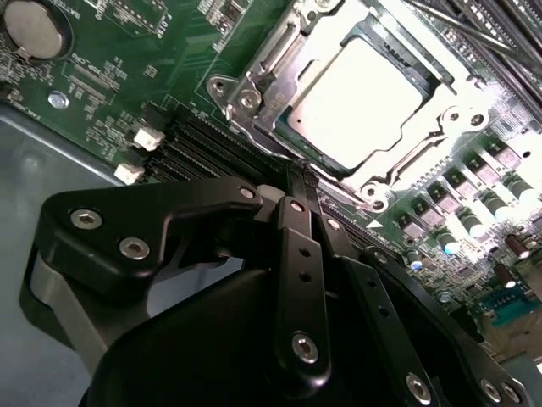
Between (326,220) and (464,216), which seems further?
(464,216)

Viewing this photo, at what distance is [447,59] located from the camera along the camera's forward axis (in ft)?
0.41

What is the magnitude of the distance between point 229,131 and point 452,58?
9.3cm

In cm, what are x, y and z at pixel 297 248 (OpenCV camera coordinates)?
(0.8, 1.3, 9.5)

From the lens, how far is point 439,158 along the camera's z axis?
0.15 meters

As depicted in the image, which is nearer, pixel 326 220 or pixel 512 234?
pixel 326 220

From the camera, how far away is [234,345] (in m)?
0.07

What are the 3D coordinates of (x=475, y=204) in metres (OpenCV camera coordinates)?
(0.102, 0.002, 0.165)

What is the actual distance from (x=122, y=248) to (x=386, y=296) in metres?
0.07

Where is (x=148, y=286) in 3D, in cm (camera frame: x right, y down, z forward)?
(-2.6, 1.8, 7.3)

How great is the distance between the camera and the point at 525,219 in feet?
0.56

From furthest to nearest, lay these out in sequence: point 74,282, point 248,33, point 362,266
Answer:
1. point 248,33
2. point 362,266
3. point 74,282

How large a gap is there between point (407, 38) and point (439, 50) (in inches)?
0.54

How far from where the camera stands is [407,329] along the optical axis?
10.0cm

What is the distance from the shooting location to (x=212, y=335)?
0.07m

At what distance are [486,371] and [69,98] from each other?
17.5 cm

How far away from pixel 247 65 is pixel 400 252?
12.6 centimetres

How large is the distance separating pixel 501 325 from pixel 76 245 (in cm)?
22.9

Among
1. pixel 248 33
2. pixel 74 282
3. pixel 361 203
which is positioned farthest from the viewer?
pixel 361 203

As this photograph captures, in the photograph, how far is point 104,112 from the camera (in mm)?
145

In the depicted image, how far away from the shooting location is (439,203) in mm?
158

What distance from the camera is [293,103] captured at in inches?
5.23

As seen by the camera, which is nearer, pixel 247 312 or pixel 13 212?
pixel 247 312
